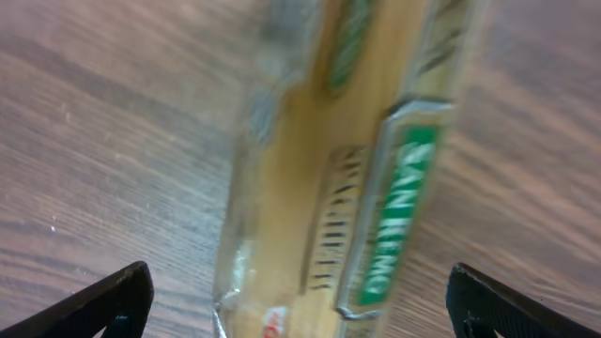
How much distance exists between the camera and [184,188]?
0.144 m

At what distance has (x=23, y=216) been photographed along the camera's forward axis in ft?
0.514

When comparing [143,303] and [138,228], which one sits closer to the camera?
[143,303]

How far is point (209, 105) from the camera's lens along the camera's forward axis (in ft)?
0.423

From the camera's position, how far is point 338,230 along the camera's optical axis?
13.7 centimetres

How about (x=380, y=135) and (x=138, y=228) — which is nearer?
(x=380, y=135)

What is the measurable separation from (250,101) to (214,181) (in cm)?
4.1

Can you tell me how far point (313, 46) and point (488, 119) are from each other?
0.077 m

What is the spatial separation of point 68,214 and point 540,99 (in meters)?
0.222

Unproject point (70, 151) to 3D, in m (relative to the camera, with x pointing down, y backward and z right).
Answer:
(-0.008, -0.142, -0.107)

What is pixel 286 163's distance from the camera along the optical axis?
130mm

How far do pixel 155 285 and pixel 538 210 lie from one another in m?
0.194

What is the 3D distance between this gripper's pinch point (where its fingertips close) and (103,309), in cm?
5.2

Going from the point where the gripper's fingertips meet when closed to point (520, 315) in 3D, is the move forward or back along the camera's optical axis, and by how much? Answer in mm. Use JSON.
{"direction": "back", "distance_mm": 31}

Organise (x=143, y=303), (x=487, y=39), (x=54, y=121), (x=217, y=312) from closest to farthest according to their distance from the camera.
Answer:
(x=143, y=303) < (x=487, y=39) < (x=54, y=121) < (x=217, y=312)

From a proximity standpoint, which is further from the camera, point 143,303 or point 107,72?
point 107,72

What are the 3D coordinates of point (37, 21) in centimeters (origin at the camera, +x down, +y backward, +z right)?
(-5.9, -12.2, -10.5)

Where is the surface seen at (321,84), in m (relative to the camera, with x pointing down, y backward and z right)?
(-0.033, -0.121, 0.009)

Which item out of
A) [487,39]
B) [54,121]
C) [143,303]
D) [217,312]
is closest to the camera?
[143,303]

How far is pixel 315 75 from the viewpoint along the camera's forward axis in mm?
121

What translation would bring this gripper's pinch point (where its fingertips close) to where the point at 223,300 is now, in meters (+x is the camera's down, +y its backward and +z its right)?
(0.036, -0.067, -0.040)

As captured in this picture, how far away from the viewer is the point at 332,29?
115mm

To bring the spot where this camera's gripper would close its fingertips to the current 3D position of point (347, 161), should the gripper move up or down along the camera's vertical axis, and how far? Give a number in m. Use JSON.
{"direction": "up", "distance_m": 0.038}

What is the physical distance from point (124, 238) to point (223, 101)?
0.092 meters

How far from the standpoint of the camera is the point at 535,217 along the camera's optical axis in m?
0.136

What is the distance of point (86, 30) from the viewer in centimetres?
12.2

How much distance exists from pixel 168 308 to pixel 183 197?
73 millimetres
